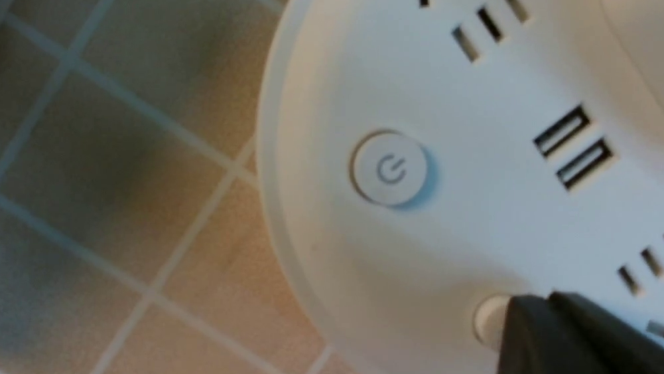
depth reading for the power sign near (389, 167) - 11.9 cm
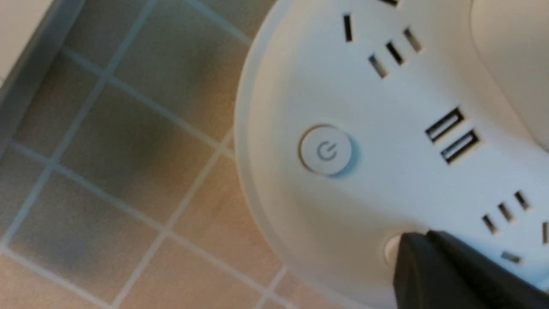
depth reading for the small round button near (390, 249) - 12.1 cm
